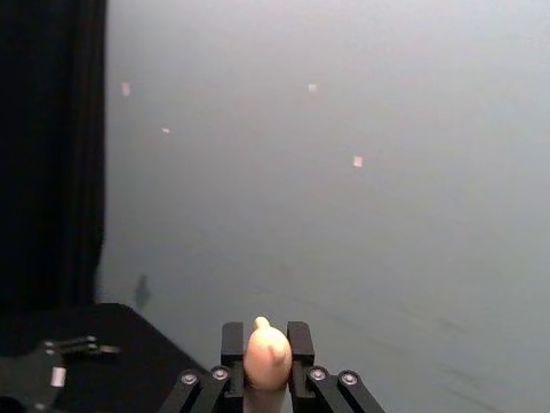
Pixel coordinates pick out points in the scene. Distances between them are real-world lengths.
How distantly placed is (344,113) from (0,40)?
0.78m

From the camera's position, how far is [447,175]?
17.01 inches

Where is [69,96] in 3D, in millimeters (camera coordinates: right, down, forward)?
(-470, -251, 990)

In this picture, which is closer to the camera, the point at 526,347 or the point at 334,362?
the point at 526,347

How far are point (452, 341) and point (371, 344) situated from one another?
9.4 cm

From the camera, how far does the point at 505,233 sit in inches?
15.61

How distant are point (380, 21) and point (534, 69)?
0.17m

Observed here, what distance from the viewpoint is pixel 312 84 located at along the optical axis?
1.808 feet

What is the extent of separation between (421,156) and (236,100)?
12.27 inches

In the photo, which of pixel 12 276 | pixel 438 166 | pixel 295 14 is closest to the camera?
pixel 438 166

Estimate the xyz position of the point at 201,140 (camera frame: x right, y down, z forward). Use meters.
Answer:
(-0.121, -0.109, 0.732)

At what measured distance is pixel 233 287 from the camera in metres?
0.68

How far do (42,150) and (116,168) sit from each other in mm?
170

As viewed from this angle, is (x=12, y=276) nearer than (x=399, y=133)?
No

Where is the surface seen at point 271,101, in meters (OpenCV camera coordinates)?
(-0.005, -0.142, 0.606)

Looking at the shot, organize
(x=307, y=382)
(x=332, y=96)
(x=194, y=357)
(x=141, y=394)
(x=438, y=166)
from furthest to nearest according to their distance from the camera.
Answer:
(x=194, y=357) → (x=141, y=394) → (x=332, y=96) → (x=438, y=166) → (x=307, y=382)

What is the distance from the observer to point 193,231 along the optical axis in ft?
2.48

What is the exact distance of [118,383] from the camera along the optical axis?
65.4cm

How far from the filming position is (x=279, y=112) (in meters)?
0.59

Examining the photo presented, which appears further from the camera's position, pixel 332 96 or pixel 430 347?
pixel 332 96

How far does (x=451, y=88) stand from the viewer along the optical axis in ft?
1.40

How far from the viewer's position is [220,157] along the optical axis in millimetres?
695

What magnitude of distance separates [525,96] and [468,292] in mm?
176
